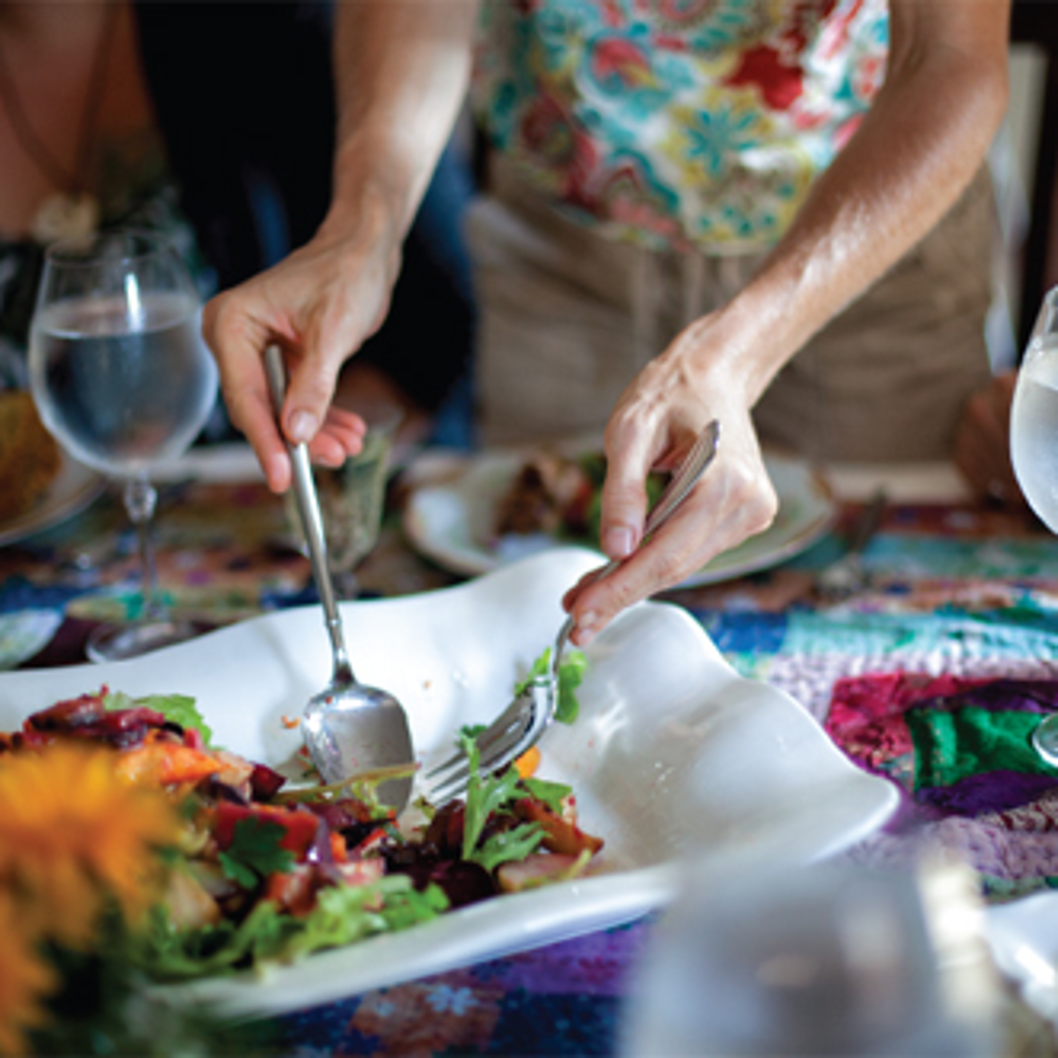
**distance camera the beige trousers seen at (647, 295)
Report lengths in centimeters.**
141.3cm

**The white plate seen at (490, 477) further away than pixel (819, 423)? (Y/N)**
N

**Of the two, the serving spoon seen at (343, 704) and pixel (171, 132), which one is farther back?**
Pixel (171, 132)

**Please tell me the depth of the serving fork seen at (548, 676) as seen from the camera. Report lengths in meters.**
0.873m

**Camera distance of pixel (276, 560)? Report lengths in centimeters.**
109.0cm

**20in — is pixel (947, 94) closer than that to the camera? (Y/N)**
N

